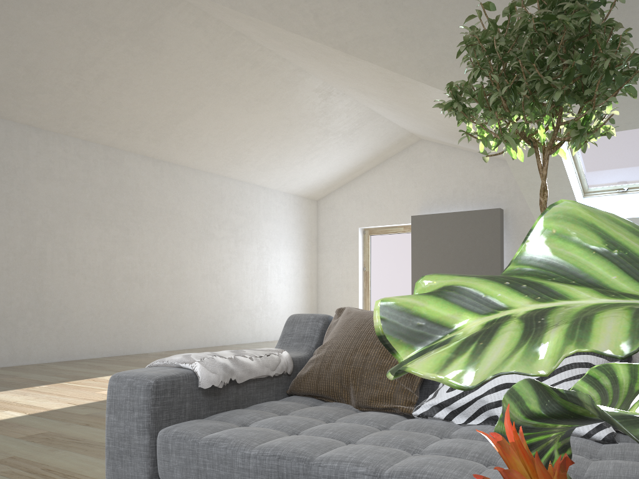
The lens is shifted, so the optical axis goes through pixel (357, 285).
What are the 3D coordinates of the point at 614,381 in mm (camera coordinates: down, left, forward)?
(44, -119, 255)

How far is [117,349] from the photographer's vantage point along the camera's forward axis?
7.37 m

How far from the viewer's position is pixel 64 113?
6.43 m

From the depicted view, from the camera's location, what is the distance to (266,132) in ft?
27.0

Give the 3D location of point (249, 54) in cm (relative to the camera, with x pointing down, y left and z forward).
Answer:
(-270, 126, 648)

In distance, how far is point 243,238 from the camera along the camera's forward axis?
9446mm

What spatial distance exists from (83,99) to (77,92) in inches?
5.7

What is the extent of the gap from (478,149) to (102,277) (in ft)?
19.8

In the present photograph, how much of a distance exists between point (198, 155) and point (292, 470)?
7705 mm

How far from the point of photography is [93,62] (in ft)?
19.1

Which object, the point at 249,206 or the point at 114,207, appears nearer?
the point at 114,207

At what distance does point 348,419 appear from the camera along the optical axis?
1581mm

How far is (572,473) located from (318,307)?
1024 centimetres

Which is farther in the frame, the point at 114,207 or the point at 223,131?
the point at 223,131

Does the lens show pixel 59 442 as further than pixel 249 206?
No

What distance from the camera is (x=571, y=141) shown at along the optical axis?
207 cm

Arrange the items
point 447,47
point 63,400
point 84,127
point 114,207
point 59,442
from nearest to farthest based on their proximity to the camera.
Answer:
point 59,442, point 63,400, point 447,47, point 84,127, point 114,207

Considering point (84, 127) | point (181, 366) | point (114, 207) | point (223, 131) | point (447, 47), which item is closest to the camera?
point (181, 366)

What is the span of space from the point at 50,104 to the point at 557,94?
610 centimetres

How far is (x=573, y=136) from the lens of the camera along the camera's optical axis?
203cm

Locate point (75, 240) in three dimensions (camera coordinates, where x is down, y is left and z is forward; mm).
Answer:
(-559, 3512, 6881)

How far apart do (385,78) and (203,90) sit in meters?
2.37

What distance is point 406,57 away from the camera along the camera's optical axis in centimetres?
532
